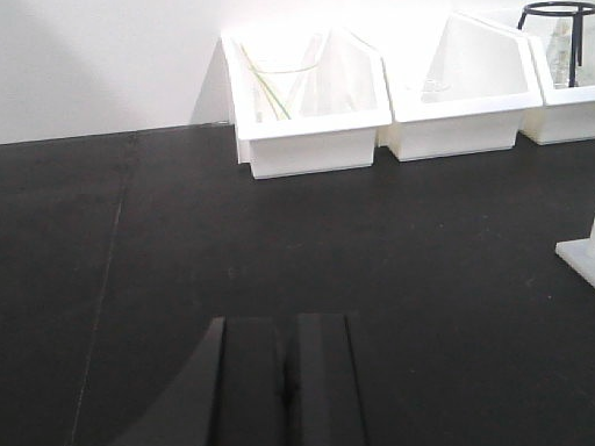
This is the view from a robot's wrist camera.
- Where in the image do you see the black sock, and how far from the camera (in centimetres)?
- The camera can't see the black sock from here.
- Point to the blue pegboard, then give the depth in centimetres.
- I can't tell, because I don't see any blue pegboard.
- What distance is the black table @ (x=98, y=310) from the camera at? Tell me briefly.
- The black table @ (x=98, y=310) lies at roughly 41.6 cm from the camera.
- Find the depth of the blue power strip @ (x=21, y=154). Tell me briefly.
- I'd need a view that shows the blue power strip, and this one doesn't.
